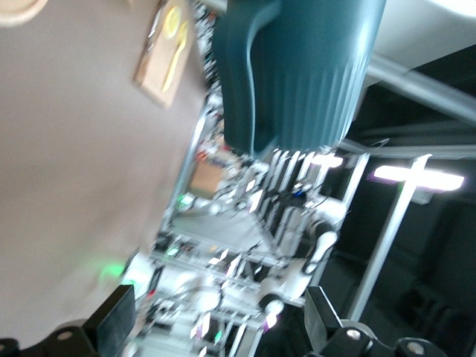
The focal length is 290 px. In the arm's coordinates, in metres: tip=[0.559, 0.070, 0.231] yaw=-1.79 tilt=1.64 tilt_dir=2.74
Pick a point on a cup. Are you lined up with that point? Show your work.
Cup: at (298, 68)
Where the gripper would land if lowered vertically: left of the image
Error right in the image ≈ 0.126 m
Error up in the image ≈ -0.011 m
Image right, in the arm's axes = (cos(yaw), sin(yaw)) = (cos(-1.79), sin(-1.79)) = (-0.217, -0.976)
Image up, in the arm's axes = (-sin(yaw), cos(yaw)) = (0.976, -0.217)
Move = error right × image right + error up × image up = 0.126 × (-0.217, -0.976) + (-0.011) × (0.976, -0.217) = (-0.038, -0.121) m
Goal = tip + move = (0.559, 0.070) + (-0.038, -0.121) = (0.521, -0.051) m
Length of the move = √((-0.038)² + (-0.121)²) = 0.127 m
Lined up (within 0.02 m)? 0.127 ≥ 0.02, so no
